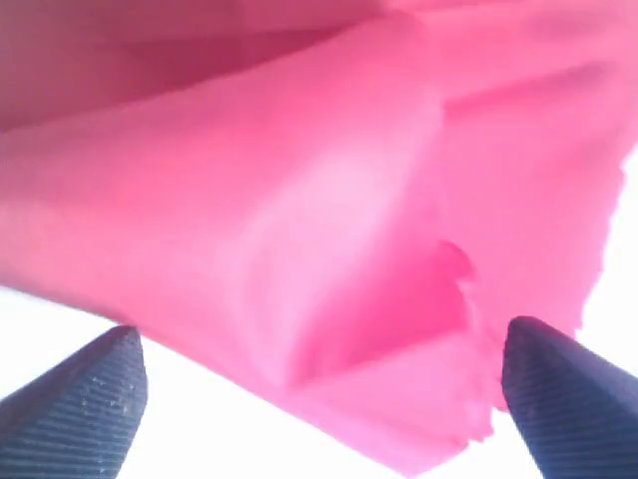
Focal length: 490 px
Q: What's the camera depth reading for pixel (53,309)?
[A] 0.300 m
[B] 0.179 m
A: [B] 0.179 m
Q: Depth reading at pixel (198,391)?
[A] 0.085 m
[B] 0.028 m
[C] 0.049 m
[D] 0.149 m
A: [A] 0.085 m
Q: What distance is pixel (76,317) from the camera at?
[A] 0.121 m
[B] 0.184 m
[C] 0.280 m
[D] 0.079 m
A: [B] 0.184 m
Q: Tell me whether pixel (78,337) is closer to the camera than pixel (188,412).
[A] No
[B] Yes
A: [A] No
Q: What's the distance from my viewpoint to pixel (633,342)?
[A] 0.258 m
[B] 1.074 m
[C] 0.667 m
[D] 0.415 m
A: [D] 0.415 m
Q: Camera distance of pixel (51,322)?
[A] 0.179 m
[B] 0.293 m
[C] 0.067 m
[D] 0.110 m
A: [A] 0.179 m
